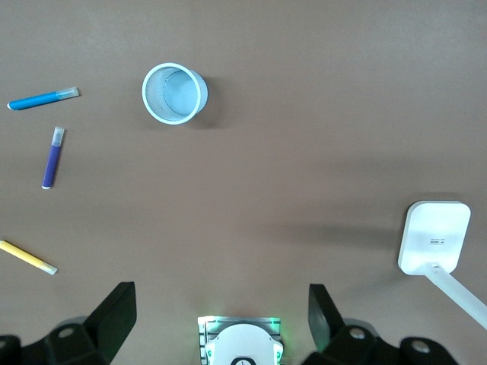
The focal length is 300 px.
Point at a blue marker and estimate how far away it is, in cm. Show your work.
Position in the image: (44, 99)
Edges: (7, 107), (78, 91)
Span in the image = √((78 - 7)² + (107 - 91)²) = 73 px
Real span ≈ 13.7 cm
Depth = focal length × real span / span in the image = 300 × 13.7 / 73 = 56.3 cm
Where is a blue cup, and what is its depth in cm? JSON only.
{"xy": [174, 93], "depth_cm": 53.6}
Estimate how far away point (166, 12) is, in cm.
49.8
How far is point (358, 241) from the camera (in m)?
0.630
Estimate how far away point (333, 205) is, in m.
0.605
